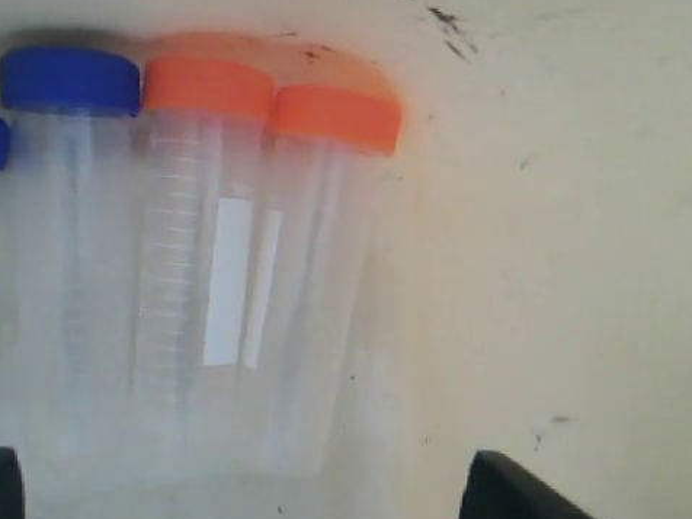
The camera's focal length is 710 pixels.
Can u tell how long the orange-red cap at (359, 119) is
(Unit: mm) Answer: 33 millimeters.
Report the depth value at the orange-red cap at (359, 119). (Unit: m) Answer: 0.190 meters.
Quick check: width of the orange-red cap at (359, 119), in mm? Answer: 13 millimeters.
